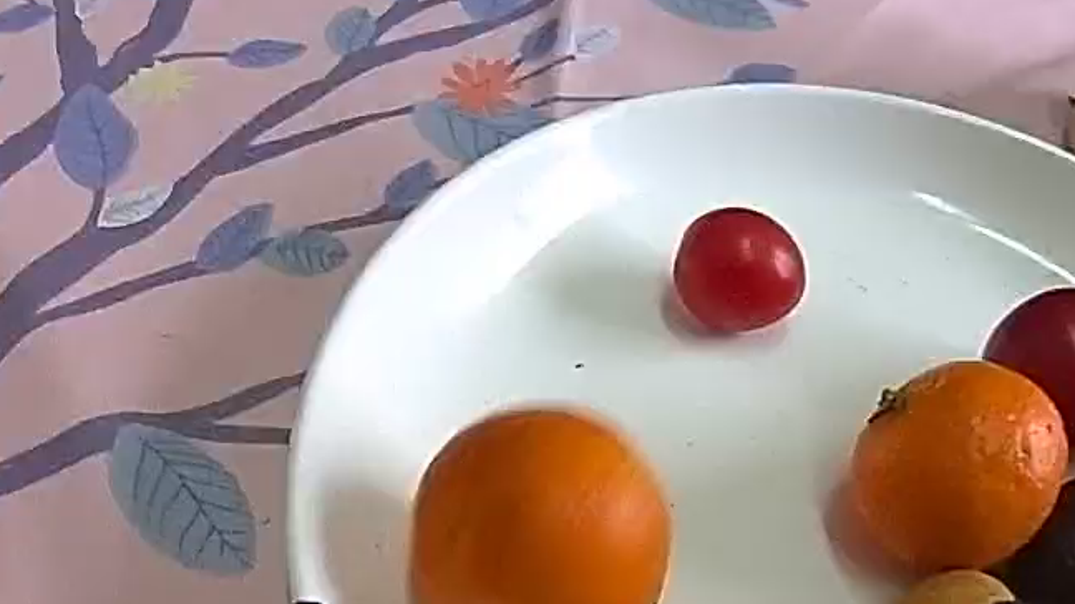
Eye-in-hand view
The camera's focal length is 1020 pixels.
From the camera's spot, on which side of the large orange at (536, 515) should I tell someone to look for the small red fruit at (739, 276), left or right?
right

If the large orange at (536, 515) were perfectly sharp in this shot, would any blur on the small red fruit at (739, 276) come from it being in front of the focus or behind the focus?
behind the focus

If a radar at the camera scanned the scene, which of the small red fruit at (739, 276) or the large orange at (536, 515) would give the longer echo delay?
the small red fruit

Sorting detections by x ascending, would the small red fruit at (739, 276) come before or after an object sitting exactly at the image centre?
after

